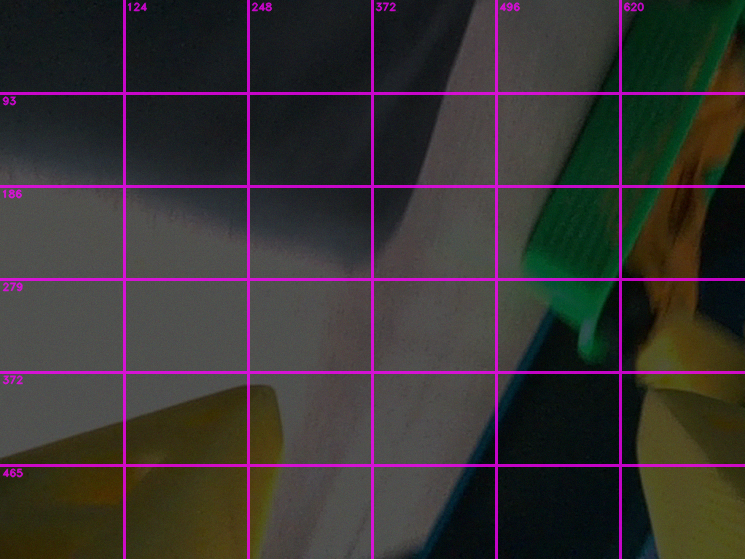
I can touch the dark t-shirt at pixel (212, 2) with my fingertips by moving 0.081 m to the left, 0.036 m up and 0.138 m forward.
